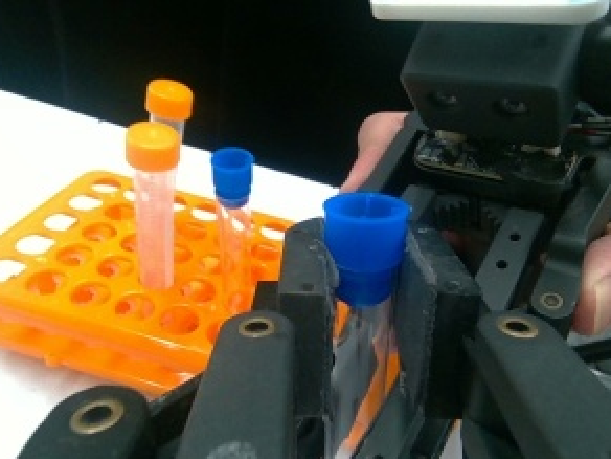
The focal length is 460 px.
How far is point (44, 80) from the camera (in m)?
1.25
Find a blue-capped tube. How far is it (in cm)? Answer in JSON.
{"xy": [233, 160], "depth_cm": 17.5}
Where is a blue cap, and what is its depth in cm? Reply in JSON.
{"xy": [365, 239], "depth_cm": 9.5}
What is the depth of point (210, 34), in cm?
100.6
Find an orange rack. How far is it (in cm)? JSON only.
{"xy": [55, 296], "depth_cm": 20.9}
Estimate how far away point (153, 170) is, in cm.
17.7
